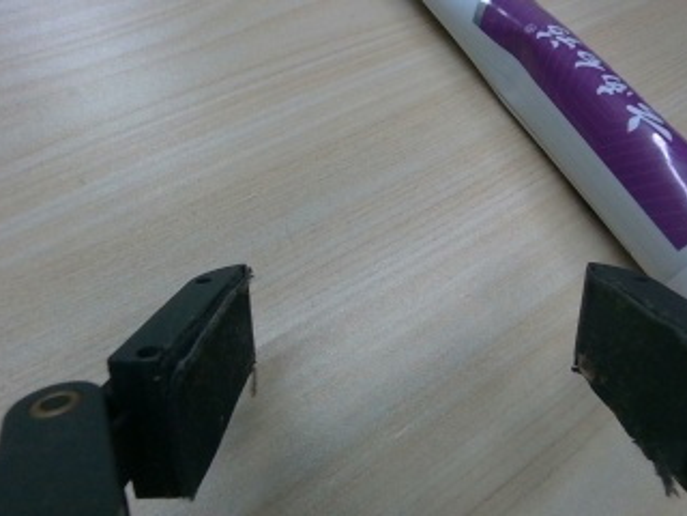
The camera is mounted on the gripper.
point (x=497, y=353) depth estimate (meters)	0.12
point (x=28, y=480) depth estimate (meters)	0.05
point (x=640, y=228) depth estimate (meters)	0.12
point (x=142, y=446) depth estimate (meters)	0.07
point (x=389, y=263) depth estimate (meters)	0.13
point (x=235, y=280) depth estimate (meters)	0.09
